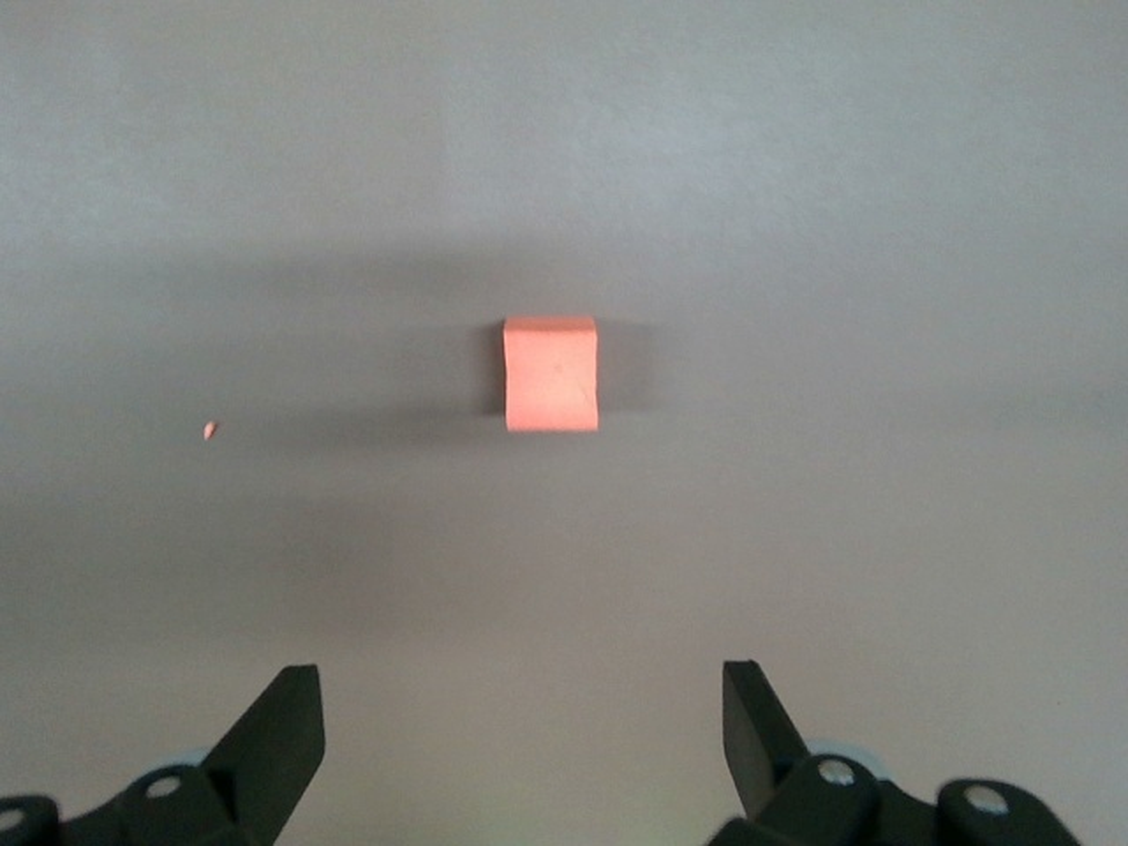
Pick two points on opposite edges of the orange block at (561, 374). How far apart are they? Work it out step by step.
Physical size ≈ 5.6 cm
Endpoints: (506, 374), (596, 374)
Apparent size = 596 - 506 = 90 px
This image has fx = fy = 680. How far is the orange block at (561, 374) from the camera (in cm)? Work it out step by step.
Depth = focal length * physical size / apparent size = 680 * 5.6 / 90 = 42.3 cm
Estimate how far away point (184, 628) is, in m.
0.549
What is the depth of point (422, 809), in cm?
60.5
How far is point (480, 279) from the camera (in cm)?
46.6
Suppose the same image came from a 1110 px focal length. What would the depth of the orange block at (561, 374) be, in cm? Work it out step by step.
Depth = focal length * physical size / apparent size = 1110 * 5.6 / 90 = 69.1 cm
